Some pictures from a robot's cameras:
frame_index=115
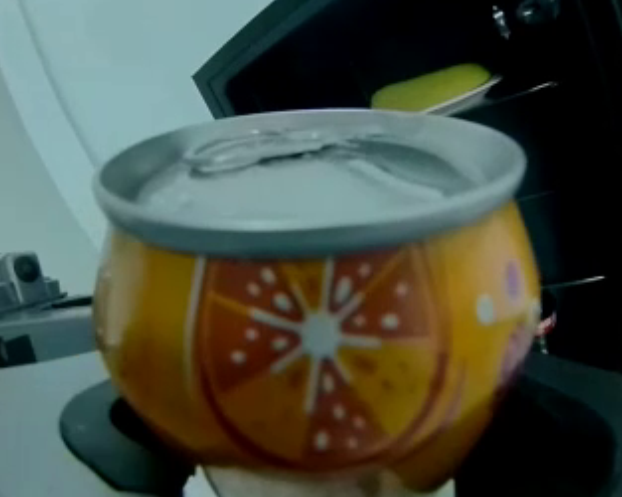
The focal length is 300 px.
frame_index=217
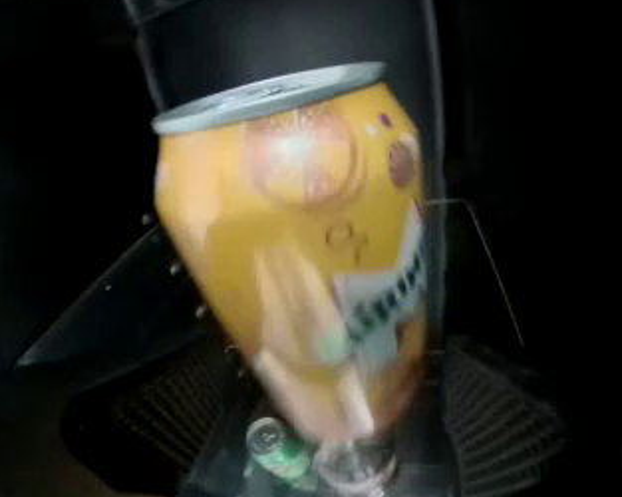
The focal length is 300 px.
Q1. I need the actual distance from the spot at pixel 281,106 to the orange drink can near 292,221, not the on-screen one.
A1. 2.3 cm.

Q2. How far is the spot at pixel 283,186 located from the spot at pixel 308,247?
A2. 1.3 cm.

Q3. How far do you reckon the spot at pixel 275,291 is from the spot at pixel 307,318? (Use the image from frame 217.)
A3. 0.9 cm.

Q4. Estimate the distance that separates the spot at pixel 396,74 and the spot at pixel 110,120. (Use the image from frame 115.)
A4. 61.6 cm.

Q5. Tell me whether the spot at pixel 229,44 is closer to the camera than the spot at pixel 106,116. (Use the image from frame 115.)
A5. Yes.

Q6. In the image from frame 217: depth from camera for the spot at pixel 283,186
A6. 5.4 cm.

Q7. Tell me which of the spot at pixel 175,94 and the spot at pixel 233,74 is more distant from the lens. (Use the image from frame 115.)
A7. The spot at pixel 175,94.

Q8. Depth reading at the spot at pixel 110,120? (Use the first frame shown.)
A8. 56.9 cm.

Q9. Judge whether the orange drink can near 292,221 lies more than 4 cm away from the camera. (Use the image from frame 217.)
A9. Yes.

